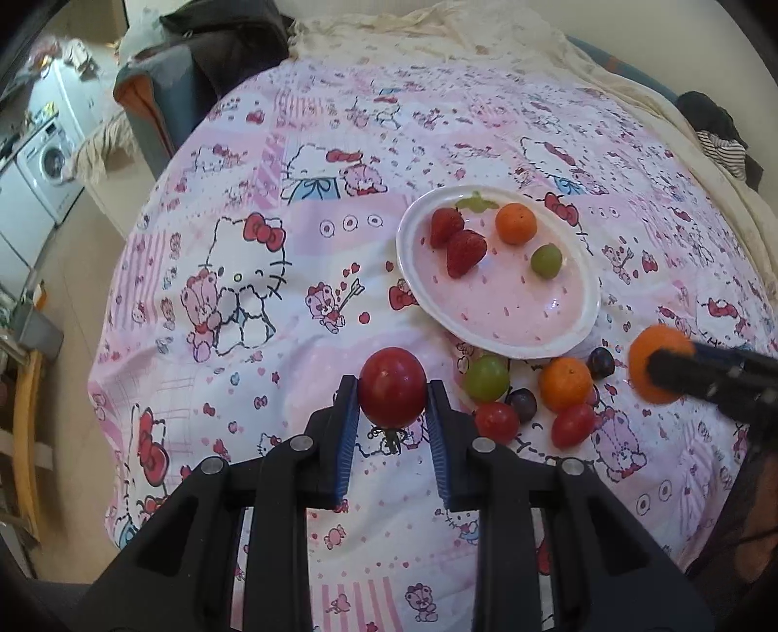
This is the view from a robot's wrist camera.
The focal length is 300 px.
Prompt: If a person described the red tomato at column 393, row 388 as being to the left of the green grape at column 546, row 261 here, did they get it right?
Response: Yes

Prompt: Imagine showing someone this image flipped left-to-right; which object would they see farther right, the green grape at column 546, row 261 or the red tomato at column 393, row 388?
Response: The red tomato

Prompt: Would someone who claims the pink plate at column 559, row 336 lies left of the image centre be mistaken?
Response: Yes

